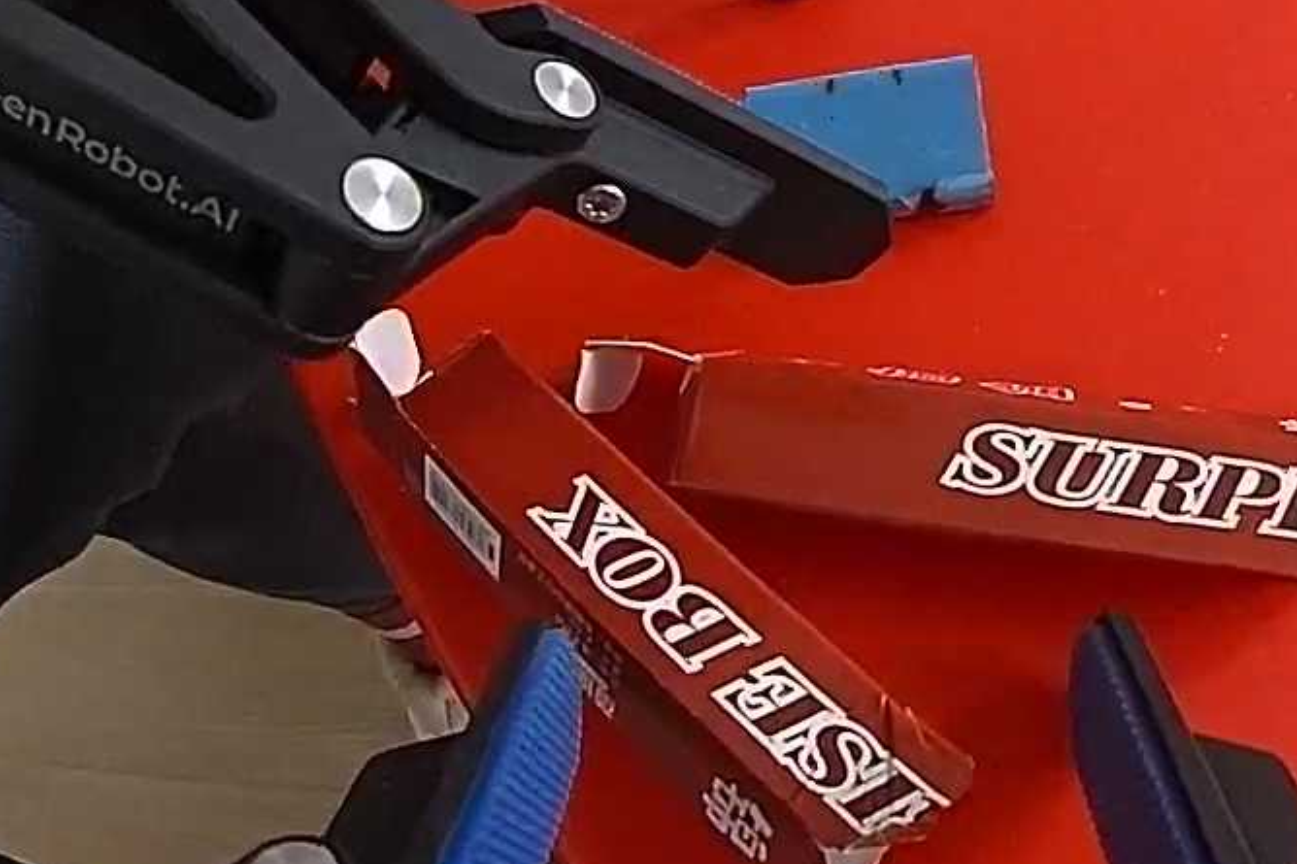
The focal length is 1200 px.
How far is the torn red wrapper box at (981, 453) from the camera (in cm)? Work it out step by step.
Real size: about 1.7 cm
Opposite edges: (970, 534), (991, 382)
Size in the image = sqrt((991 - 970)^2 + (534 - 382)^2) = 153 px
Distance = focal length * real size / size in the image = 1200 * 1.7 / 153 = 13.3 cm
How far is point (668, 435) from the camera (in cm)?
14.3
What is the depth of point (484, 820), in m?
0.087
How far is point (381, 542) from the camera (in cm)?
15.2
